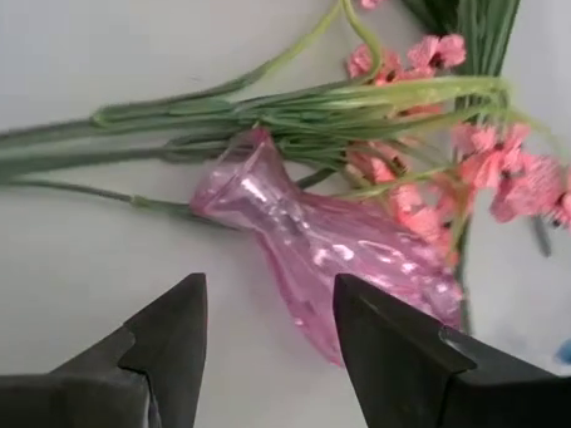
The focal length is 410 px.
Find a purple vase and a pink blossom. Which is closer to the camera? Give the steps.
Purple vase: pixel (325, 236), depth ≈ 13.3 cm
Pink blossom: pixel (439, 52), depth ≈ 20.2 cm
Comparison: 13.3 < 20.2
Answer: purple vase
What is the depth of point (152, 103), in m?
0.142
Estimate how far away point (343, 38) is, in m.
0.202
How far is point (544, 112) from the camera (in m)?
0.346
